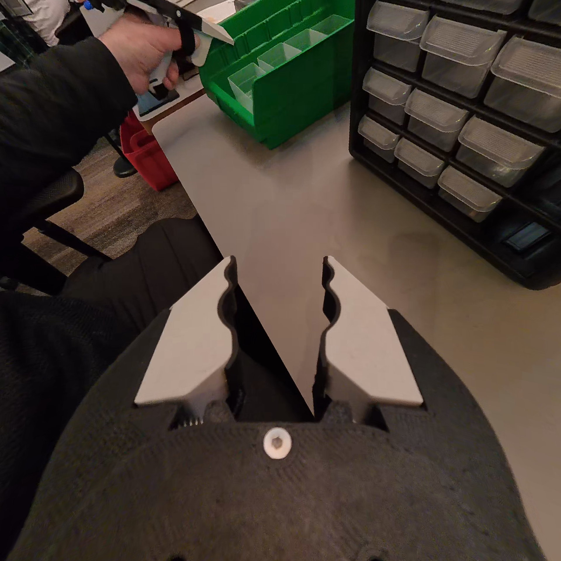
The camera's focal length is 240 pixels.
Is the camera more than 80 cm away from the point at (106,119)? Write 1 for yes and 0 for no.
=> 0
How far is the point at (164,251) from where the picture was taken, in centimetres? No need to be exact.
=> 35 cm
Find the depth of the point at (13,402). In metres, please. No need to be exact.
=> 0.15 m
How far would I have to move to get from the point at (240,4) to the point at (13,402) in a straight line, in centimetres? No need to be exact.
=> 84 cm
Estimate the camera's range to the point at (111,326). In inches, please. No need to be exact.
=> 10 in
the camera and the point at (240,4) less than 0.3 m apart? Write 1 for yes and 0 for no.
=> 0
